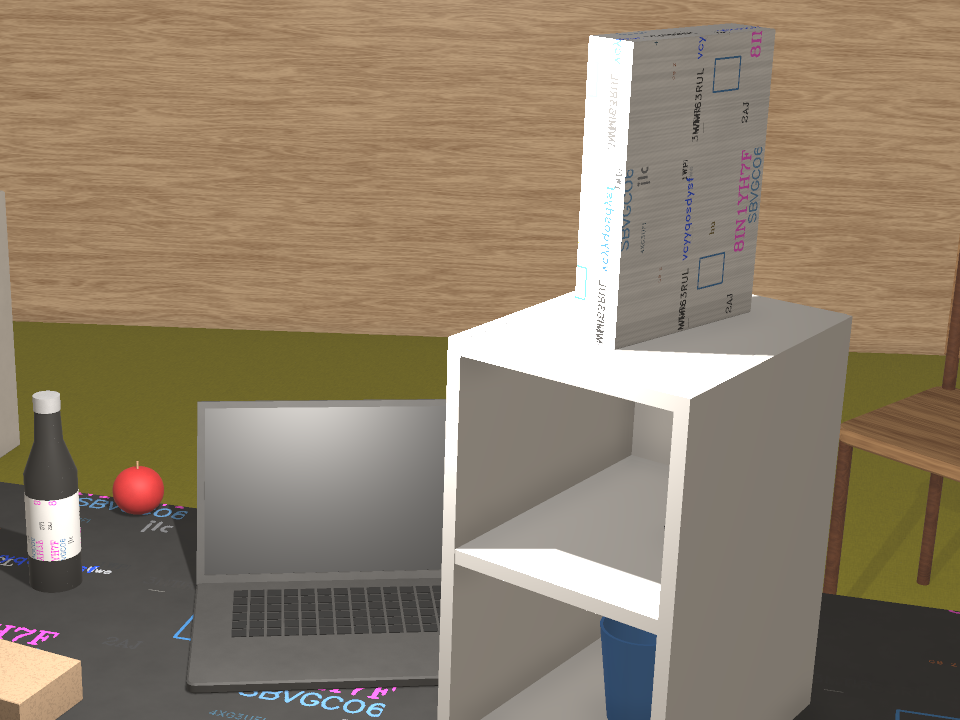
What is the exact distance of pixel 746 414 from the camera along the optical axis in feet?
4.568

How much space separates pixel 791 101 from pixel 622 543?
3.667 m

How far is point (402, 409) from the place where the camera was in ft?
6.344

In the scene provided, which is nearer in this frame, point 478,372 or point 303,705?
point 478,372

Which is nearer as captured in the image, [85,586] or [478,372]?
[478,372]

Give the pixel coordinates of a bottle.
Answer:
[51,503]

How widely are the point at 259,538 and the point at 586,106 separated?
74.3 centimetres

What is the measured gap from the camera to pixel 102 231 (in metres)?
5.123

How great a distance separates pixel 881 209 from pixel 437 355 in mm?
1467

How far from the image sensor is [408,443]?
6.319 ft

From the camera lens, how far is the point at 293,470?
6.243 ft

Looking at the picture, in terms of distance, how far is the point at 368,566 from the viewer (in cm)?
189.0

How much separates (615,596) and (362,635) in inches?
17.14

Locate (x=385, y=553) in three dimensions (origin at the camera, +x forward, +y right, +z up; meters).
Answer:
(1.896, -0.111, -0.228)

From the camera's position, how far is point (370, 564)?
74.45 inches

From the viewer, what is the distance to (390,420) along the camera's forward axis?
1.929 m

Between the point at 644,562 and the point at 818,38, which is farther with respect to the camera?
the point at 818,38

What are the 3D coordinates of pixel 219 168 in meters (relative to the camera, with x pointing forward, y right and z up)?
(5.052, -0.818, 0.601)
